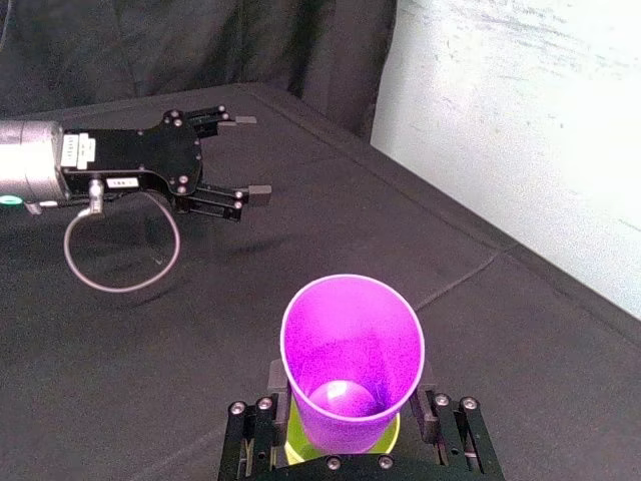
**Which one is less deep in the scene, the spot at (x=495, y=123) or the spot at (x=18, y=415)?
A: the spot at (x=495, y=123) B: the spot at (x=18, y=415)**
B: the spot at (x=18, y=415)

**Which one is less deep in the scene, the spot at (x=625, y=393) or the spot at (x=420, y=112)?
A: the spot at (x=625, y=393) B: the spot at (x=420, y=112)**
A: the spot at (x=625, y=393)

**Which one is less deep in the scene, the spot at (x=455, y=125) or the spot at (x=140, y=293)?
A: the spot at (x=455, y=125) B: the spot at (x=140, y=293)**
B: the spot at (x=140, y=293)

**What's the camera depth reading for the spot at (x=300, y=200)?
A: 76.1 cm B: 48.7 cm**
B: 48.7 cm

